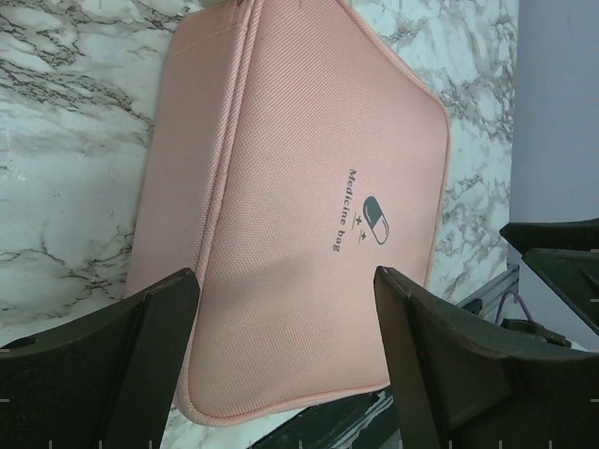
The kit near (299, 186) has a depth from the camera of 7.9 inches.
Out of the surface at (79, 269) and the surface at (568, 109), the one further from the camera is the surface at (568, 109).
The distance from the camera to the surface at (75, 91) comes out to 8.3 inches.
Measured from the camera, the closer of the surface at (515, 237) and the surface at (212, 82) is the surface at (212, 82).
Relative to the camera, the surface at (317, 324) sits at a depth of 8.7 inches.
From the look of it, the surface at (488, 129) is 25.3 inches from the camera.
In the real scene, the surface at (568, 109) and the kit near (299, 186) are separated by 28.9 inches, point to point.
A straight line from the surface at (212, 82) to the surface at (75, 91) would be 3.7 inches long.
